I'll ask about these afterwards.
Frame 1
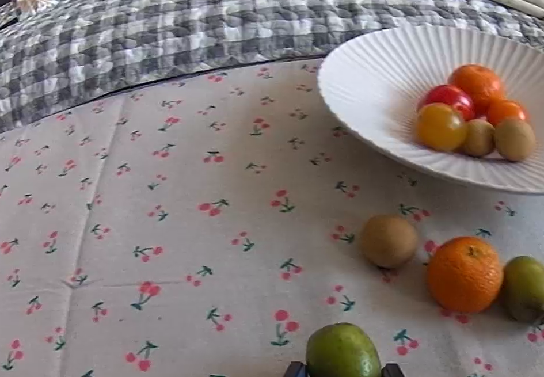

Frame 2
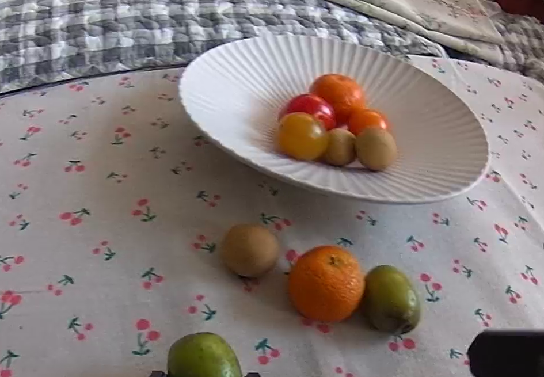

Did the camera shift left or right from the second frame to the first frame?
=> left
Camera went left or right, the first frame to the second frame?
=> right
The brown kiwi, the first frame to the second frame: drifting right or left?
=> left
